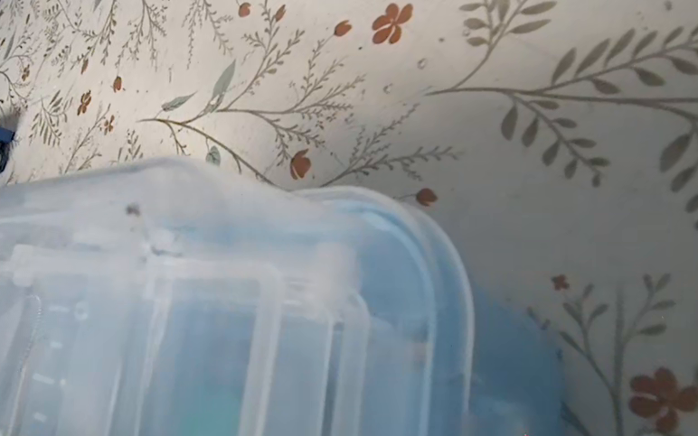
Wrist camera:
### Point (583, 99) — depth?
(1) 15.1 inches (2) 7.5 inches
2

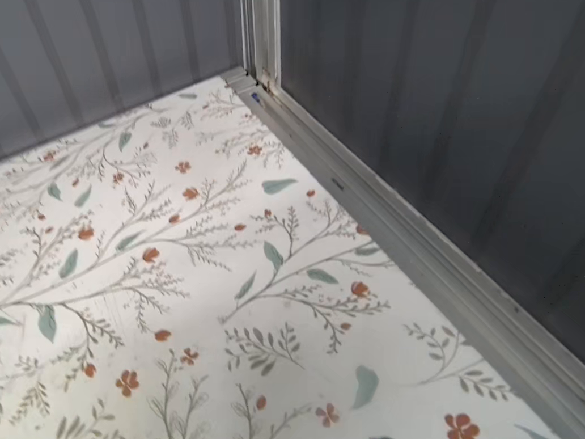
### Point (70, 140) — depth?
(1) 31.5 inches (2) 60.6 inches (3) 116.3 inches (4) 16.4 inches
4

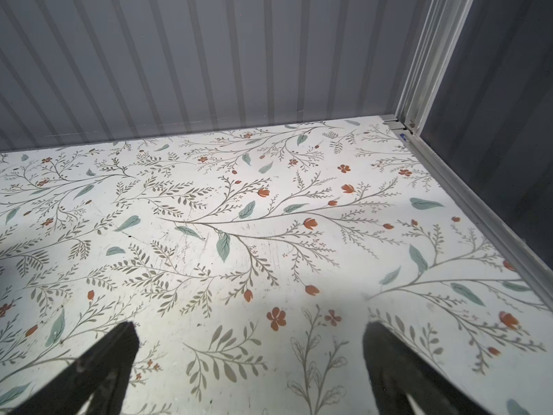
### Point (204, 335) — depth?
(1) 14.2 inches (2) 7.4 inches
2

